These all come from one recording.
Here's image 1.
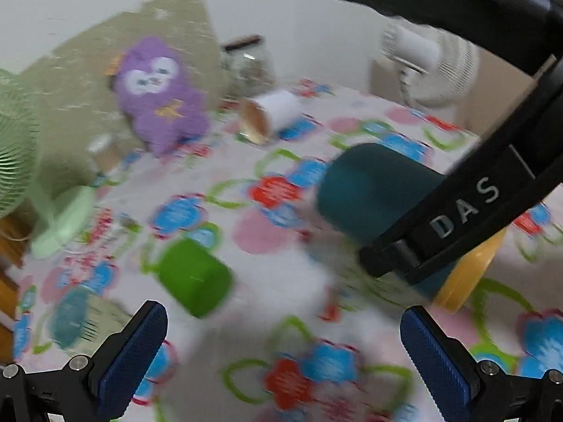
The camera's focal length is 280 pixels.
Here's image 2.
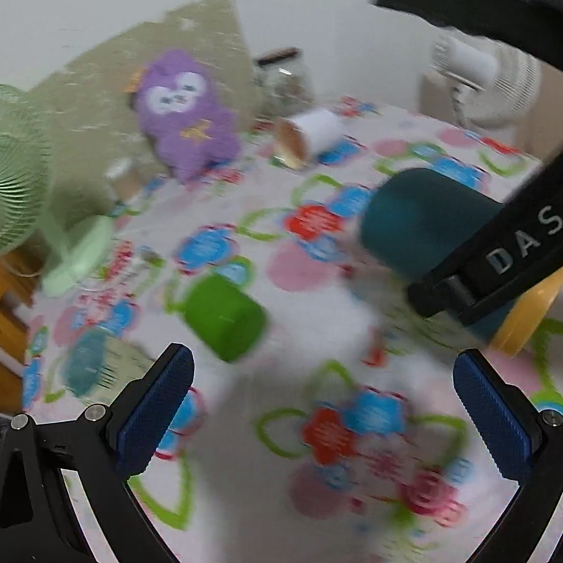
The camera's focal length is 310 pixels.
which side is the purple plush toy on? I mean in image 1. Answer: left
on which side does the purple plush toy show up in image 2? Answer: left
